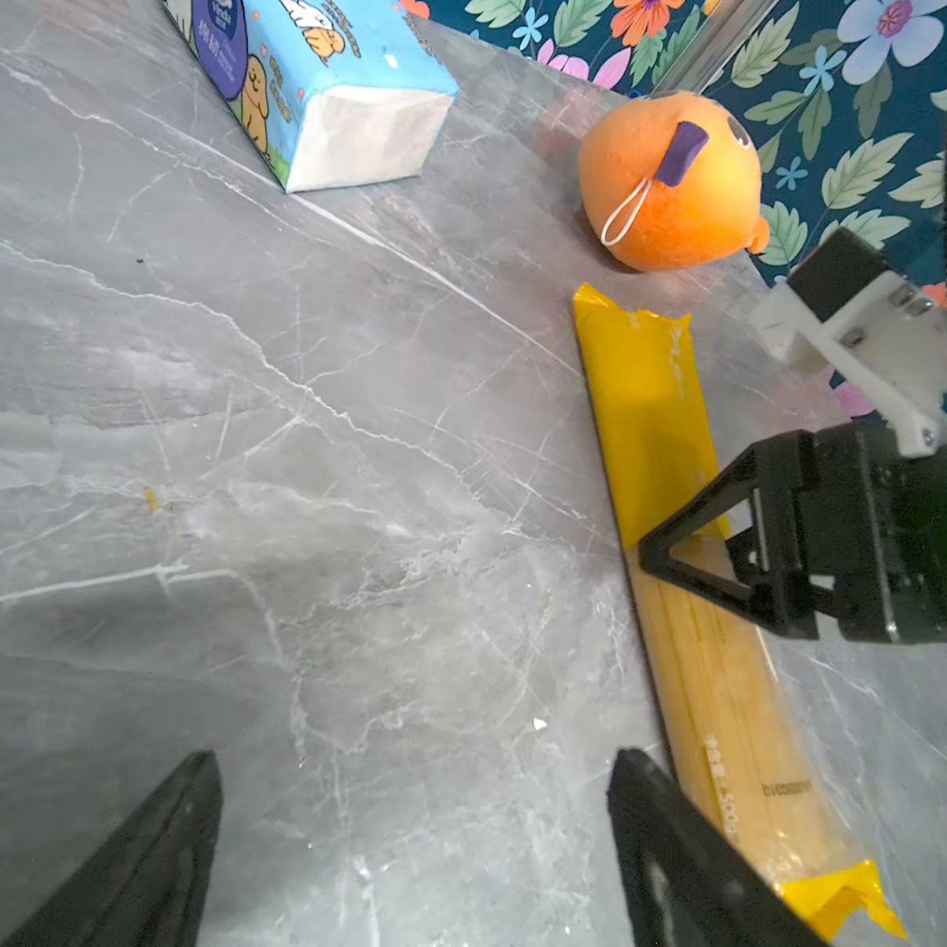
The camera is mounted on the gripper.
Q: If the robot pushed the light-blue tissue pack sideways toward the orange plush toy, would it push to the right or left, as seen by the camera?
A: right
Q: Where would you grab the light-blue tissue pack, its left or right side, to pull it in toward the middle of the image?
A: right
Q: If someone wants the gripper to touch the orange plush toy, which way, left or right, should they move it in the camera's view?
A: right
